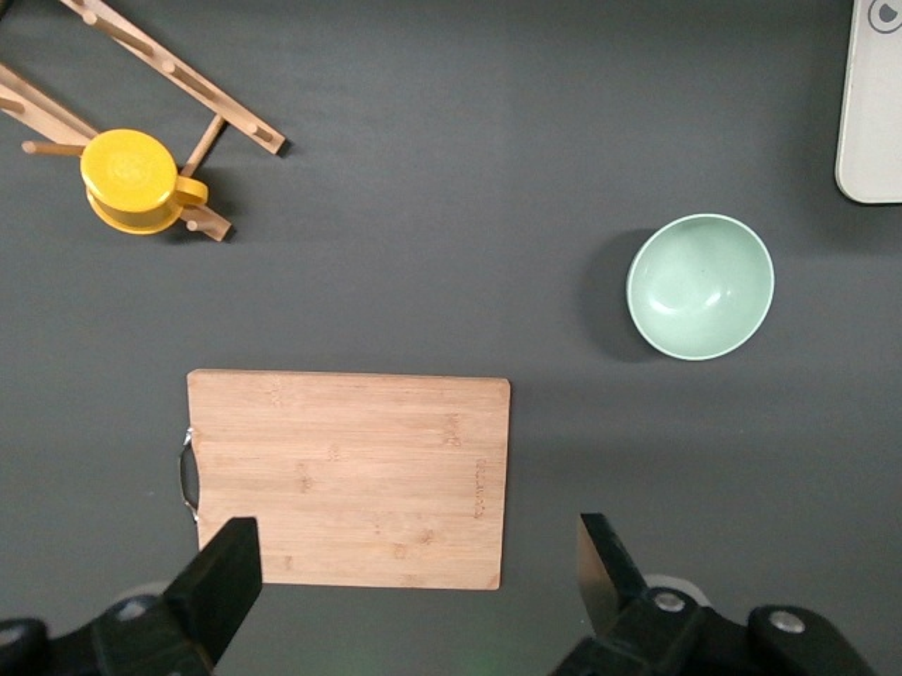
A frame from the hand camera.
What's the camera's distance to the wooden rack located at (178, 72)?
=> It's 41.7cm away.
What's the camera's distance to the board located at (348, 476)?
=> It's 57.8cm away.
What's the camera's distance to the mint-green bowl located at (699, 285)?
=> It's 54.0cm away.
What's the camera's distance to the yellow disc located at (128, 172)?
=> It's 43.1cm away.
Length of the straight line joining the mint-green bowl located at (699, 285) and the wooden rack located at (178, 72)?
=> The distance is about 49.6cm.
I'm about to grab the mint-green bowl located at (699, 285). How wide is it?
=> 13.2cm
